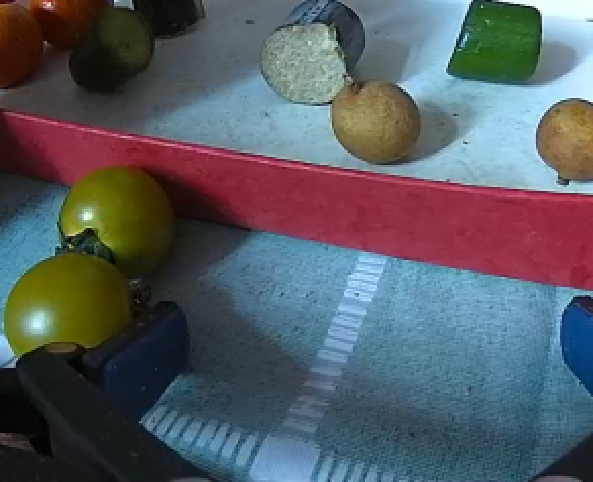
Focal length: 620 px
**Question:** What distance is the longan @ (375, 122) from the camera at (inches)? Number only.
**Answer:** 7.6

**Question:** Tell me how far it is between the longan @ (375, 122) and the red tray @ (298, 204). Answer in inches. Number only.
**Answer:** 1.7

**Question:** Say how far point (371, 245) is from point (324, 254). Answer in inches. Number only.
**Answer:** 0.6

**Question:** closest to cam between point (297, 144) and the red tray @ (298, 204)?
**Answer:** red tray @ (298, 204)

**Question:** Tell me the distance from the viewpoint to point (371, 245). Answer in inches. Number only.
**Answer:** 6.8

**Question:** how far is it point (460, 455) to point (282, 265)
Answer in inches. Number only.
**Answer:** 3.0

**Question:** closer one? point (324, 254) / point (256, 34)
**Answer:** point (324, 254)

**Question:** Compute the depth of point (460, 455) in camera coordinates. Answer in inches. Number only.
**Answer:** 5.2

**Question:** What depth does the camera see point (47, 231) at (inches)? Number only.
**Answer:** 7.9

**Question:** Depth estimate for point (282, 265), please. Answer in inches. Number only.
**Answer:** 7.1

